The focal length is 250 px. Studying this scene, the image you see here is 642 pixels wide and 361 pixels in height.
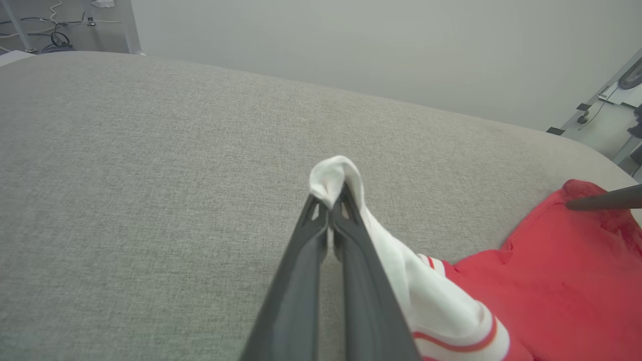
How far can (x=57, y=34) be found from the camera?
3.186 feet

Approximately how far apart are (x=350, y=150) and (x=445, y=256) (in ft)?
0.425

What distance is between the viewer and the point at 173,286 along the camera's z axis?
13.8 centimetres

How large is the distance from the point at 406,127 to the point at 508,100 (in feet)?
1.793

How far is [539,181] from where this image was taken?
1.011 ft

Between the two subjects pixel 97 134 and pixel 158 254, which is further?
pixel 97 134

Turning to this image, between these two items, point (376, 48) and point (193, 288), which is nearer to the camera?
point (193, 288)

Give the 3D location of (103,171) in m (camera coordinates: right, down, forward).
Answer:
(-0.164, 0.000, 0.178)

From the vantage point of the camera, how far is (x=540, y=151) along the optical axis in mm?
387

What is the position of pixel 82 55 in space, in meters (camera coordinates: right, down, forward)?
(-0.313, -0.151, 0.304)

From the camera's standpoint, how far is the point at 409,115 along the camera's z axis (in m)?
0.365

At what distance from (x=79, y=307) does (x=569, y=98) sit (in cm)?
102.9

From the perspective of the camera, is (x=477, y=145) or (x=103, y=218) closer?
(x=103, y=218)

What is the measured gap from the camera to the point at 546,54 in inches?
22.49

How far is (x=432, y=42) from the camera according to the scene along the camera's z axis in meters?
0.551

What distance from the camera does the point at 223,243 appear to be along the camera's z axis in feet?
0.529

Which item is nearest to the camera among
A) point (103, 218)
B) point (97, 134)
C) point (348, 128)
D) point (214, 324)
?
point (214, 324)

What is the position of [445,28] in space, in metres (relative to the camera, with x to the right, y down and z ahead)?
(0.276, -0.316, 0.531)

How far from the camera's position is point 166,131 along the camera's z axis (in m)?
0.220

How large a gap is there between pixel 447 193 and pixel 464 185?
32mm

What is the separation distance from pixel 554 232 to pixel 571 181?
0.327 ft

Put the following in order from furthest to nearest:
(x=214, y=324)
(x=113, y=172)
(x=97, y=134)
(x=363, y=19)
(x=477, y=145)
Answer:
(x=363, y=19) → (x=477, y=145) → (x=97, y=134) → (x=113, y=172) → (x=214, y=324)

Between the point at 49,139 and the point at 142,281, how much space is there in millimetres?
158
